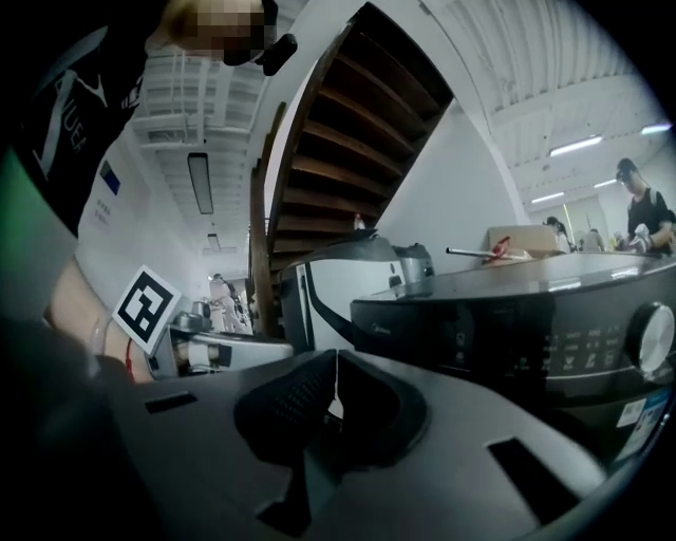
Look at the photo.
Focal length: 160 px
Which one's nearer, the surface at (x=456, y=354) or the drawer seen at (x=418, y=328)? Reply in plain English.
Of the surface at (x=456, y=354) and the drawer seen at (x=418, y=328), the lower depth value goes to the surface at (x=456, y=354).

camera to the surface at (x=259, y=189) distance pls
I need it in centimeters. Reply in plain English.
The surface at (x=259, y=189) sits 152.5 centimeters from the camera.

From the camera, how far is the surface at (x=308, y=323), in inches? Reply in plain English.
Relative to the camera, the surface at (x=308, y=323) sits at a depth of 28.8 inches.

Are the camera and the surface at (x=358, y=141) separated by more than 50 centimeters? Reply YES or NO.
YES.

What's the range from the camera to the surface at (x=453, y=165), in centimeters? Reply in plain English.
In camera coordinates, the surface at (x=453, y=165) has a depth of 117.8 centimeters.

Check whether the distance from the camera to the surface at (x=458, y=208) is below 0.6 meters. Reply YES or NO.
NO.

